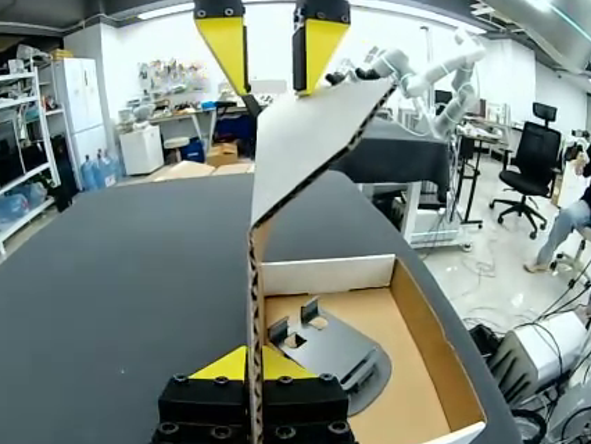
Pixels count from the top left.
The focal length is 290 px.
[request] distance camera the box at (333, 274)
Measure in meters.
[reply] The box at (333, 274) sits about 0.285 m away.
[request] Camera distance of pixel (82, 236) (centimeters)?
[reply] It's about 41.3 cm away.
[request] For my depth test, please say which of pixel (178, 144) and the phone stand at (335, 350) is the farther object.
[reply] pixel (178, 144)
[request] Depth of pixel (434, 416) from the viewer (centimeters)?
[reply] Looks like 16.1 cm.
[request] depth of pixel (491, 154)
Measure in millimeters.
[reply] I'd say 5021 mm.
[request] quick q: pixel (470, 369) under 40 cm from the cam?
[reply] Yes
